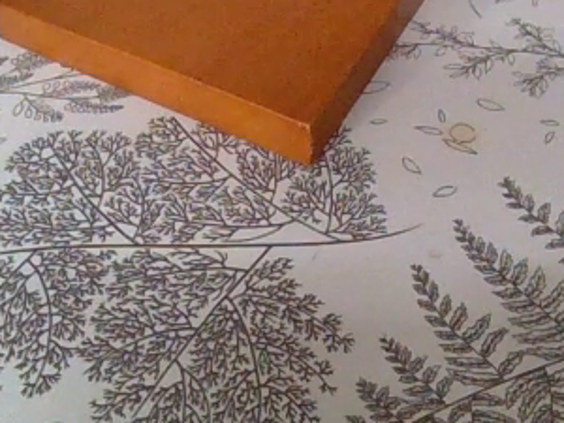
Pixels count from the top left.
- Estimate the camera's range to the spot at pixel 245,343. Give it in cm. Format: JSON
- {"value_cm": 18.0}
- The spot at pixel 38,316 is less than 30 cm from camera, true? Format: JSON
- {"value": true}
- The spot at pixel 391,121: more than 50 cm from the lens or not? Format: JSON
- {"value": false}
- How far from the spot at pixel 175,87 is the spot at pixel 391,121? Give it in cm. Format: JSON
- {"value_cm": 6.4}
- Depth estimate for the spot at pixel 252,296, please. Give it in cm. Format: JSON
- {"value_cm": 18.6}
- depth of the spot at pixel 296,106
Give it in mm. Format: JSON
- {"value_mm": 199}
